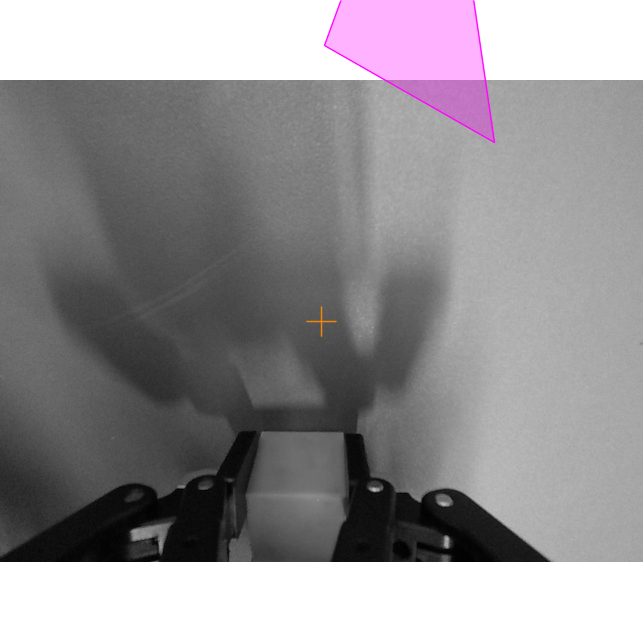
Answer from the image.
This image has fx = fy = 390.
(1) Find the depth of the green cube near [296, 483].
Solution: 12.1 cm
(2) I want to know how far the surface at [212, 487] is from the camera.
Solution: 11.5 cm
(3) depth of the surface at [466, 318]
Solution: 14.1 cm
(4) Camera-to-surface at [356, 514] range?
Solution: 9.8 cm
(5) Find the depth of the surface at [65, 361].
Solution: 15.2 cm
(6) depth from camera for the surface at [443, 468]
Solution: 16.9 cm
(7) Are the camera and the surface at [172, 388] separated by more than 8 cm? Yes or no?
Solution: yes
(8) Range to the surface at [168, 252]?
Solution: 13.3 cm
